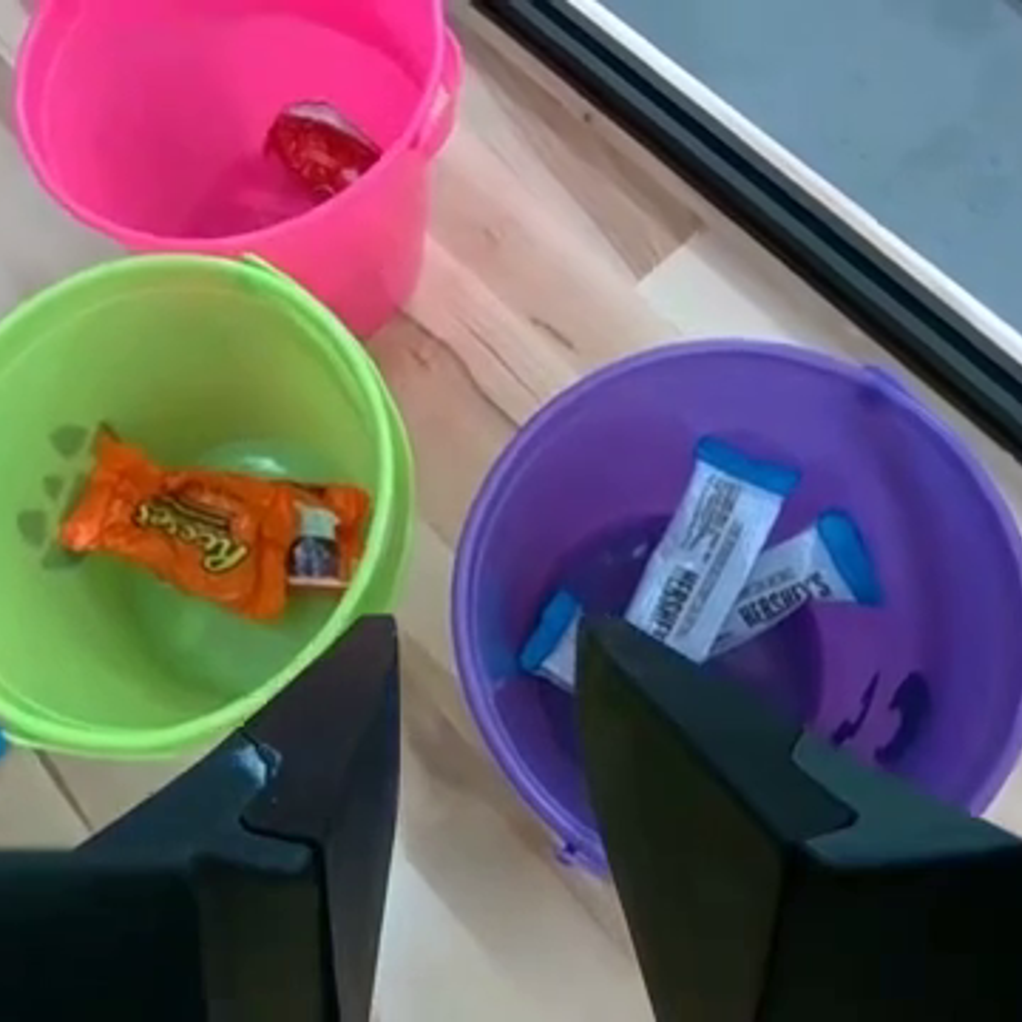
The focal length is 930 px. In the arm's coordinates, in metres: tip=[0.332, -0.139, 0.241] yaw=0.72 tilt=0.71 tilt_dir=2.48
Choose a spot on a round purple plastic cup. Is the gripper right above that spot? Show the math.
Round purple plastic cup: pixel (901, 677)
Where the gripper would land: (549, 758)
Offset right in the picture ≈ 0.107 m
Offset up in the picture ≈ 0.025 m
Picture right, in the arm's axes = (cos(yaw), sin(yaw)) = (cos(0.72), sin(0.72)) = (0.752, 0.659)
Picture up, in the arm's axes = (-sin(yaw), cos(yaw)) = (-0.659, 0.752)
Move = offset right × picture right + offset up × picture up = 0.107 × (0.752, 0.659) + 0.025 × (-0.659, 0.752) = (0.064, 0.089) m
Target = tip + move = (0.332, -0.139) + (0.064, 0.089) = (0.396, -0.050) m
Distance to move = √(0.064² + 0.089²) = 0.110 m
Lined up (within 0.02 m)? 0.110 ≥ 0.02, so no
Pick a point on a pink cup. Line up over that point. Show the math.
Pink cup: pixel (157, 80)
Where the gripper would land: (549, 758)
Offset right in the picture ≈ -0.143 m
Offset up in the picture ≈ 0.263 m
Picture right, in the arm's axes = (cos(yaw), sin(yaw)) = (cos(0.72), sin(0.72)) = (0.752, 0.659)
Picture up, in the arm's axes = (-sin(yaw), cos(yaw)) = (-0.659, 0.752)
Move = offset right × picture right + offset up × picture up = -0.143 × (0.752, 0.659) + 0.263 × (-0.659, 0.752) = (-0.281, 0.104) m
Target = tip + move = (0.332, -0.139) + (-0.281, 0.104) = (0.051, -0.035) m
Distance to move = √((-0.281)² + 0.104²) = 0.300 m
Already lined up (within 0.02 m)? 0.300 ≥ 0.02, so no
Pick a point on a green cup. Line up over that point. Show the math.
Green cup: pixel (183, 350)
Where the gripper would land: (549, 758)
Offset right in the picture ≈ -0.120 m
Offset up in the picture ≈ 0.139 m
Picture right, in the arm's axes = (cos(yaw), sin(yaw)) = (cos(0.72), sin(0.72)) = (0.752, 0.659)
Picture up, in the arm's axes = (-sin(yaw), cos(yaw)) = (-0.659, 0.752)
Move = offset right × picture right + offset up × picture up = -0.120 × (0.752, 0.659) + 0.139 × (-0.659, 0.752) = (-0.182, 0.025) m
Target = tip + move = (0.332, -0.139) + (-0.182, 0.025) = (0.150, -0.114) m
Distance to move = √((-0.182)² + 0.025²) = 0.184 m
Already lined up (within 0.02 m)? 0.184 ≥ 0.02, so no
